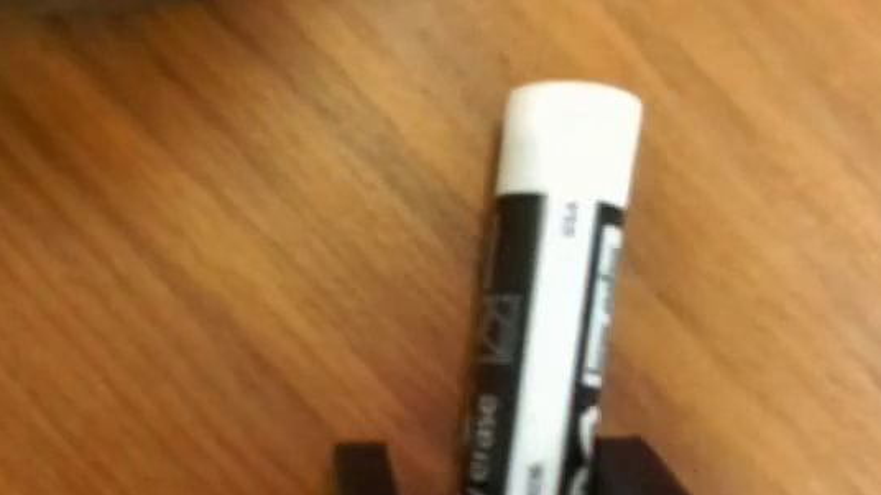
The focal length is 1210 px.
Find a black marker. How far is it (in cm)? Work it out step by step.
Pixel: (561, 267)
Edge pixels: (469, 407), (598, 426)
Size in pixels = √((598 − 469)² + (426 − 407)²) = 130 px
Real size ≈ 1.8 cm
Depth = focal length × real size ÷ size in pixels = 1210 × 1.8 ÷ 130 = 16.8 cm
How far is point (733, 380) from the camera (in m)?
0.181
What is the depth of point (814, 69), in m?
0.182
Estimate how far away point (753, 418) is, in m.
0.181
